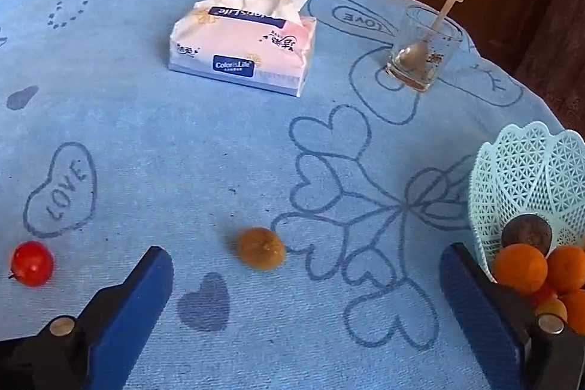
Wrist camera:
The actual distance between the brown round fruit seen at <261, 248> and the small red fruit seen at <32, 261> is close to 13.7 centimeters.
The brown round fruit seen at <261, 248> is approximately 2.8 centimeters in width.
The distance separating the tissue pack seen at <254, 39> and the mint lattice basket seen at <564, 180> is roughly 31.3 centimeters.
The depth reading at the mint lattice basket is 28.4 centimeters.
